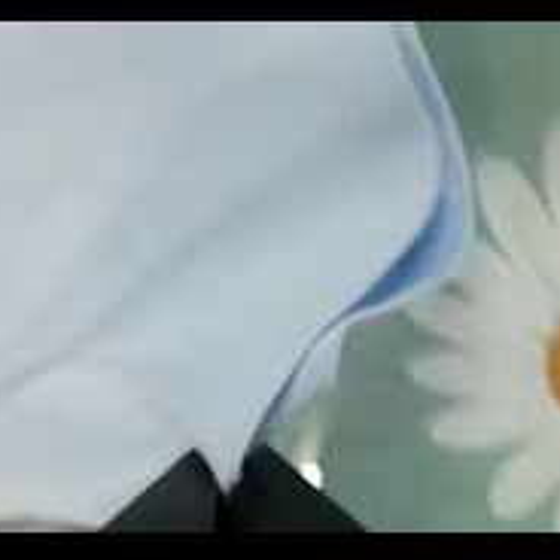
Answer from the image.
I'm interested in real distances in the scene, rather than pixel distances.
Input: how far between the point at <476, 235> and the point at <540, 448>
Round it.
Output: 3 inches.
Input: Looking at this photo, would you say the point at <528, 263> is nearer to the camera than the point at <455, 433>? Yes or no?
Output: Yes.
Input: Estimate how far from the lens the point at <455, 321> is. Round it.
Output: 8 inches.
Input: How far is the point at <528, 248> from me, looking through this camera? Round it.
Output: 7 inches.
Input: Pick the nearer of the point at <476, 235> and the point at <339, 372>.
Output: The point at <476, 235>.
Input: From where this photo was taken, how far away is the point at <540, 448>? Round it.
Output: 8 inches.
